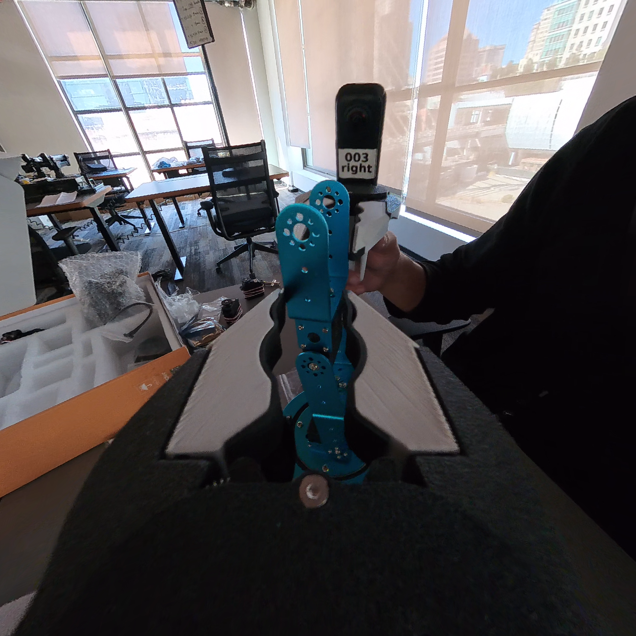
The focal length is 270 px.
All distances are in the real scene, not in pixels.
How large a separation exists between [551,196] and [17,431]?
2.209 ft

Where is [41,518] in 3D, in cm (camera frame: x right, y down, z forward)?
(-30.0, 21.7, 29.0)

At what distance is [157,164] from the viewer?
3.34 metres

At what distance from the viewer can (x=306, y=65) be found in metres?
3.42

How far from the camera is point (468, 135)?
1.78 meters

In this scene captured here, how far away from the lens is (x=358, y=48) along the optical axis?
239.1 cm

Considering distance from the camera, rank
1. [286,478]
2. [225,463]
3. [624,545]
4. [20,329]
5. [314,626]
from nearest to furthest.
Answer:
[314,626] → [225,463] → [286,478] → [624,545] → [20,329]

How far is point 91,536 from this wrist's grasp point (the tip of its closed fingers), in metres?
0.12

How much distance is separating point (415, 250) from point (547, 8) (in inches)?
55.70

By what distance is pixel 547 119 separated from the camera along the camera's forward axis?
4.621 feet

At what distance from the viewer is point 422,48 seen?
6.180 feet

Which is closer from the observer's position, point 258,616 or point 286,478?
point 258,616

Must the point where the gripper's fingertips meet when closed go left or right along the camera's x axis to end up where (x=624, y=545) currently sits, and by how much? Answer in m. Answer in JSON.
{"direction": "right", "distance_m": 0.365}

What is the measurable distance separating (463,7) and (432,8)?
0.854ft

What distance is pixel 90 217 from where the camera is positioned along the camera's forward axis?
15.465 feet

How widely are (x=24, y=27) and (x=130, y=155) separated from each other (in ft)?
5.69

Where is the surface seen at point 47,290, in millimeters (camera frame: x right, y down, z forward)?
(-2163, -219, 2136)

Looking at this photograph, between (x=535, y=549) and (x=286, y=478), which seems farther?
(x=286, y=478)

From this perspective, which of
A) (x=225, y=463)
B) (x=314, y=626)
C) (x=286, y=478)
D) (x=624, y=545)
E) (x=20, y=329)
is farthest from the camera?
(x=20, y=329)

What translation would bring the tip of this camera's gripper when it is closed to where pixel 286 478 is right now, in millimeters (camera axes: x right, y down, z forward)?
(-32, 176, 117)

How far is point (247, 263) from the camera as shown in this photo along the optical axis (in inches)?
101.67

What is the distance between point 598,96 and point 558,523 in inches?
68.74

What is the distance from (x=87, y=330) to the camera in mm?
471

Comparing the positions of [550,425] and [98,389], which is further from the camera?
[550,425]

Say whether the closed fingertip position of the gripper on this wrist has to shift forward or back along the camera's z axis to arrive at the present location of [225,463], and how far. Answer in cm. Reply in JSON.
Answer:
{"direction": "back", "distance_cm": 9.0}

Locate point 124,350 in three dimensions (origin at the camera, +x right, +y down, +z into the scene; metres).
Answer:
(-0.328, 0.056, 0.453)

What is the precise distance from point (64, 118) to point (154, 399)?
22.091 feet
